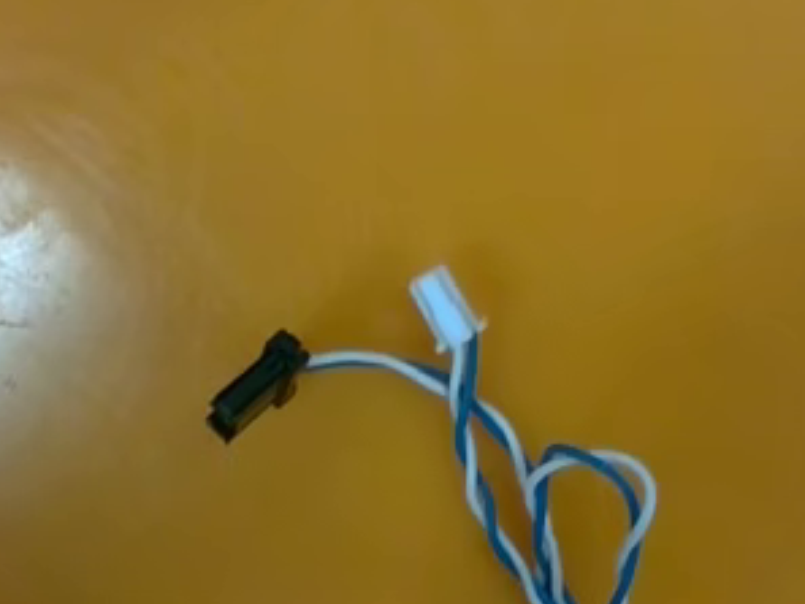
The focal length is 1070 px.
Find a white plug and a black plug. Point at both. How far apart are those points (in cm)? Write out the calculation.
White plug: at (445, 304), depth ≈ 11.5 cm
Black plug: at (256, 385), depth ≈ 11.3 cm
Difference across the image ≈ 2.2 cm
Depth difference = 11.5 − 11.3 = 0.2 cm
Distance = √(difference across the image² + depth difference²) = √(2.2² + 0.2²) = 2.2 cm
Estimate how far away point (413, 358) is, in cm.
12.3
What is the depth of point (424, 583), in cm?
13.3
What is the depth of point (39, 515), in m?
0.13
